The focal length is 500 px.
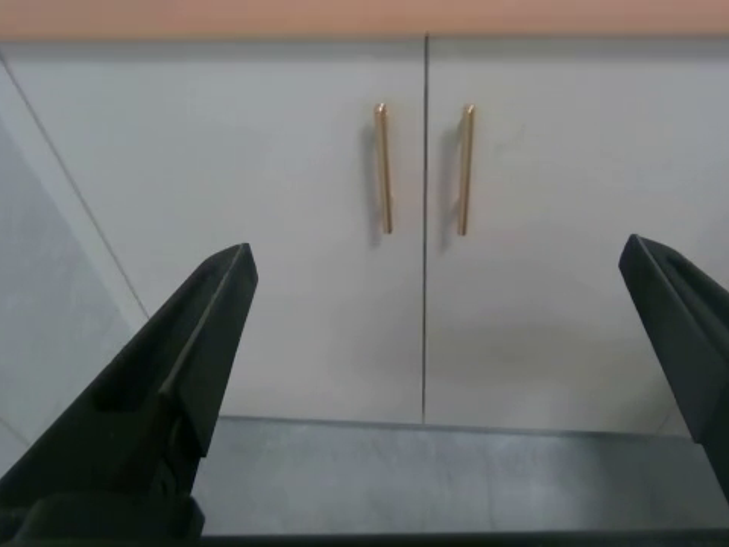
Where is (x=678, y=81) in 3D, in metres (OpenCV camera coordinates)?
(0.289, -0.177, 0.435)

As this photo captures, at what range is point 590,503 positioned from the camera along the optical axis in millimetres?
908

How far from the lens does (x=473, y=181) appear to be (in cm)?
54.6

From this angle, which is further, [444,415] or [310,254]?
[444,415]

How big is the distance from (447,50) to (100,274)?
549 mm

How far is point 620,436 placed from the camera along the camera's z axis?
0.989 metres

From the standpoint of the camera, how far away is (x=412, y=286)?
0.672 metres

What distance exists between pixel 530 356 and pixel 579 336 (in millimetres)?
82

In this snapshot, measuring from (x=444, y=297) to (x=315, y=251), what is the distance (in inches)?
7.35

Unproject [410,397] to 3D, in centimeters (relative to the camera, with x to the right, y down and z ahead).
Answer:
(8.3, 21.9, 87.2)

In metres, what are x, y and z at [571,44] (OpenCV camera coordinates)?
(0.184, -0.203, 0.427)

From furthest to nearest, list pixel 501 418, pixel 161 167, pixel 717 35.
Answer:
pixel 501 418 → pixel 161 167 → pixel 717 35

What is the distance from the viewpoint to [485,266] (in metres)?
0.634

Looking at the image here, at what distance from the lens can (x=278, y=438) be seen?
106.3 cm

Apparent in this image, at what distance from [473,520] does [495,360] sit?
34.7 cm

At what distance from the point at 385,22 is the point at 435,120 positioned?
107 mm

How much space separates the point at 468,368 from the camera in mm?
796

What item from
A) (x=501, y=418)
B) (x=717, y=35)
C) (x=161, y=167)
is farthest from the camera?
(x=501, y=418)

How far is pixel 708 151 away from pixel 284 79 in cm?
43.2

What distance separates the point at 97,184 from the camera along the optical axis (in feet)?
1.987

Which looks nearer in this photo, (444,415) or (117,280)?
(117,280)

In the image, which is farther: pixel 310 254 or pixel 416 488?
pixel 416 488

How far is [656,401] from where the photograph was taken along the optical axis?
2.631ft
